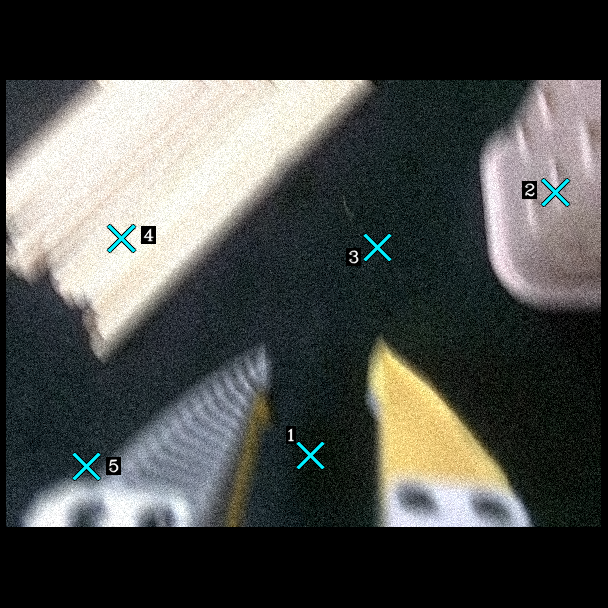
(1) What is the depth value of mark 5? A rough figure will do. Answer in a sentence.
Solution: Relative to the camera, mark 5 sits at a depth of 15 cm.
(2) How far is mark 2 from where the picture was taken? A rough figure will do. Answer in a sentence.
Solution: In this image, the depth of mark 2 is roughly 11 cm.
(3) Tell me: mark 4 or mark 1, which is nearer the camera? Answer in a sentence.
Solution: Between mark 4 and mark 1, the lens is nearest to mark 1.
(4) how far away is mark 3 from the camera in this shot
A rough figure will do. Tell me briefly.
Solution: The image puts mark 3 at a depth of 17 cm.
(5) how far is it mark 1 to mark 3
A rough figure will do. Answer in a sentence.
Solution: Taking depth into account, mark 1 and mark 3 are 8 cm apart.
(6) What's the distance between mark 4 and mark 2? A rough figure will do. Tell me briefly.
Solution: As the crow flies, mark 4 to mark 2 is 15 cm.
